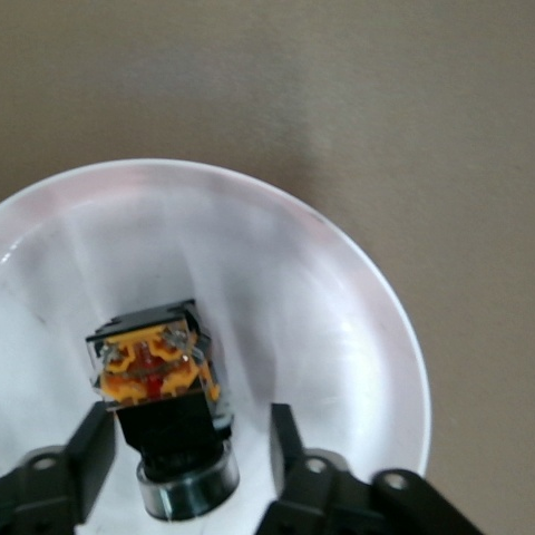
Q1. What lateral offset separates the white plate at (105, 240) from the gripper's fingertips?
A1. 0.030m left.

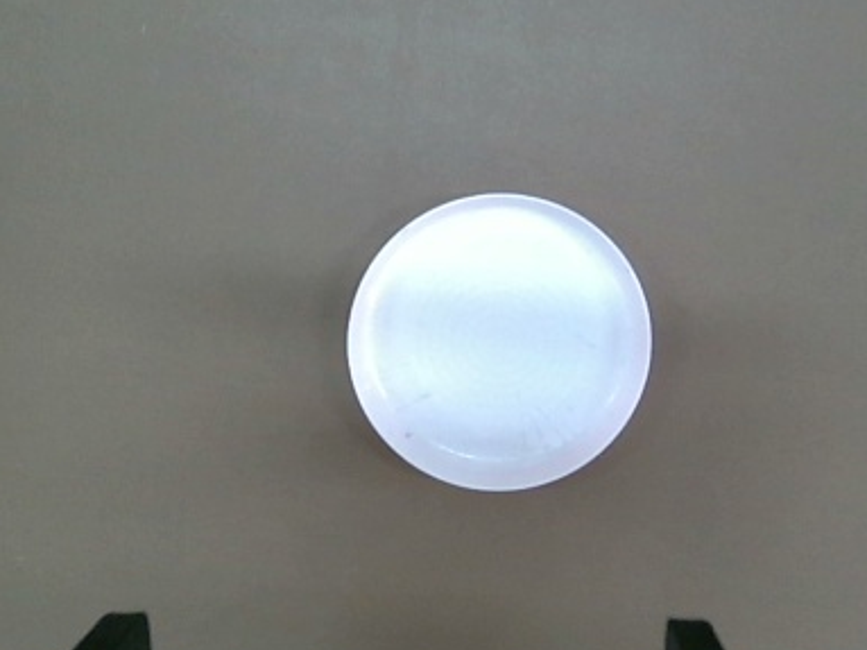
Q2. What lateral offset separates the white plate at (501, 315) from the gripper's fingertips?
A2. 0.031m right.

